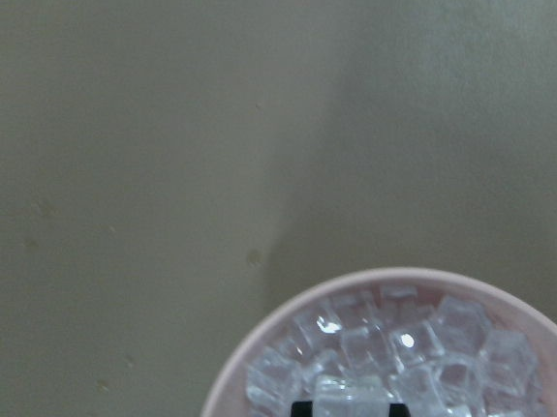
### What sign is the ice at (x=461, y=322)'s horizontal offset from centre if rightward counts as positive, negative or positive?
positive

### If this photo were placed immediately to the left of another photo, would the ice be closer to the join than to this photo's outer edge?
yes

